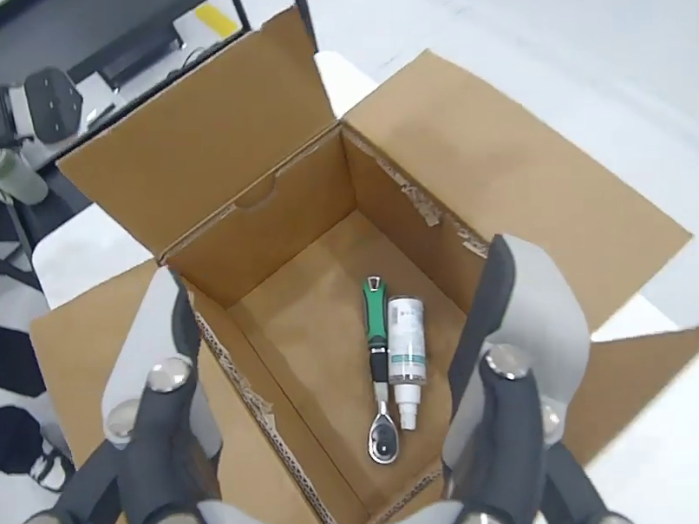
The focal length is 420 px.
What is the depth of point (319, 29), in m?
1.736
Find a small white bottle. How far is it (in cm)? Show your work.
Pixel: (407, 310)
Edge pixels: (405, 296), (409, 429)
Size in the image = sqrt((409 - 405)^2 + (429 - 296)^2) = 133 px
Real size: about 13.2 cm
Depth = focal length * real size / size in the image = 420 * 13.2 / 133 = 41.7 cm
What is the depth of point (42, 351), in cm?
33.8
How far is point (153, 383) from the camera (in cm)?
8.4
